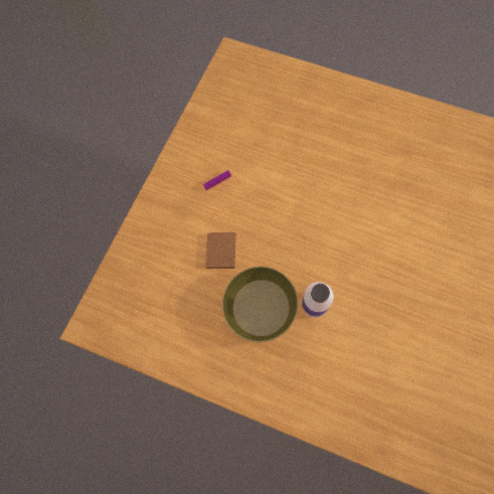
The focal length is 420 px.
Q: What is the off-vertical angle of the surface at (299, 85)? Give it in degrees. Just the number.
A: 90
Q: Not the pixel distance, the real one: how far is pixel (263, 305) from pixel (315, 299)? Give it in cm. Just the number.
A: 14
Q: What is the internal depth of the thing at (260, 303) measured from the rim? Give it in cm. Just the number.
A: 5
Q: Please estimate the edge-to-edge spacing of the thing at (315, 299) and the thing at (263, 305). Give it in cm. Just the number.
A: 1
